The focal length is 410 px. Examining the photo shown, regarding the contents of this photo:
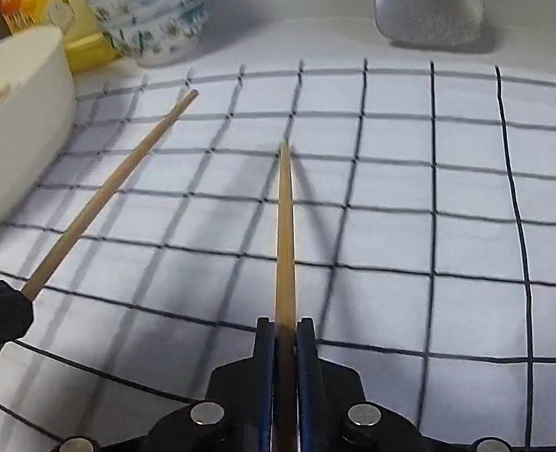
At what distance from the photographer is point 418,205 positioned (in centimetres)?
21.2

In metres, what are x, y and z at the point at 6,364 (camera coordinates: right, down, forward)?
(-0.153, 0.076, 0.187)

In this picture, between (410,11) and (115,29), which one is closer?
(410,11)

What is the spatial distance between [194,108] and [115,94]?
0.096 m

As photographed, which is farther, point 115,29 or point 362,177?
point 115,29

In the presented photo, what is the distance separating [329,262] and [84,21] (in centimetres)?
37.5

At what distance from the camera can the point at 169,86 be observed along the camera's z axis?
32.5 centimetres

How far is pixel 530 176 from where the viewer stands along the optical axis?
0.693 ft

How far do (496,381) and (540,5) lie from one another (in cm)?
38.7

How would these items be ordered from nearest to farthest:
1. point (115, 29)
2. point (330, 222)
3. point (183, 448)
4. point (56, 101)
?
point (183, 448) < point (330, 222) < point (56, 101) < point (115, 29)

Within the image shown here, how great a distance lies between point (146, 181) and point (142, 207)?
2.5 cm

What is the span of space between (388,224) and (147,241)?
133 millimetres

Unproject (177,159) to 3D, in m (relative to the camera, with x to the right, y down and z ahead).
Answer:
(-0.068, -0.045, 0.272)

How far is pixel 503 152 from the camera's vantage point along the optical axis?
225 mm

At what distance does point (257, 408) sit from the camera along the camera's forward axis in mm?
80

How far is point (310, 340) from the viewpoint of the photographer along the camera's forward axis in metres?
0.108

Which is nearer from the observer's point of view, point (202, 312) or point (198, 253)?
point (202, 312)

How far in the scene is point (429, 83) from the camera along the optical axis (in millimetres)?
257

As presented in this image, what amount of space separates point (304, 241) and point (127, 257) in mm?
100

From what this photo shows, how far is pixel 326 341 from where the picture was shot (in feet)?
0.569

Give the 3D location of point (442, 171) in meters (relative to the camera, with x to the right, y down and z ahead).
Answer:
(0.095, -0.032, 0.225)

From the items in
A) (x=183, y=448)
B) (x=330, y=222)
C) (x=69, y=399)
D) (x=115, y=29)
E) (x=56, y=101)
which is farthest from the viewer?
(x=115, y=29)

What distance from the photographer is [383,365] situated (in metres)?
0.162
